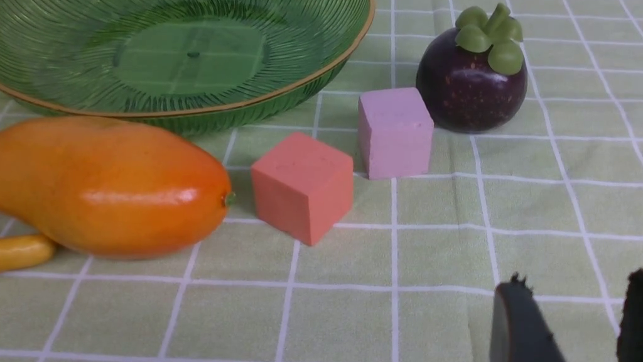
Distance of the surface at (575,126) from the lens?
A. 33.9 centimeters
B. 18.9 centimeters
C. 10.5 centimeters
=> A
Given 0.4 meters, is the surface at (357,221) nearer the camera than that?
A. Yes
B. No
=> A
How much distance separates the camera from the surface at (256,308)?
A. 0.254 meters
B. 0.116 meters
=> A
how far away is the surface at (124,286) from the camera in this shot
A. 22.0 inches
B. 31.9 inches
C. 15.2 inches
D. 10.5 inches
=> D
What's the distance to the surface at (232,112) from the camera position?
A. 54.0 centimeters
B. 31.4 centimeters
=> B
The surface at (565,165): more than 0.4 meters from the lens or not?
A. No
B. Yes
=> A
